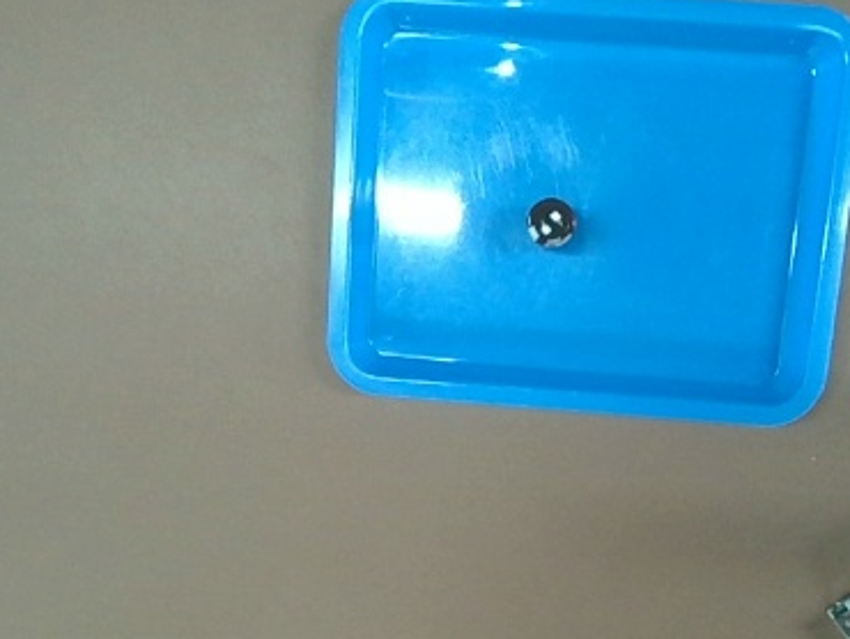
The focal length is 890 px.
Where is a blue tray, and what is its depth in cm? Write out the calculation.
Location: (442, 373)
Edges: (333, 183), (849, 220)
Span in pixels = sqrt((849 - 333)^2 + (220 - 183)^2) = 517 px
True span ≈ 33.7 cm
Distance from the camera = focal length * true span / span in pixels = 890 * 33.7 / 517 = 58.0 cm
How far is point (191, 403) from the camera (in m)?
0.643
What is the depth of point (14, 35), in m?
0.602
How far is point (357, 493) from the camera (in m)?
0.648
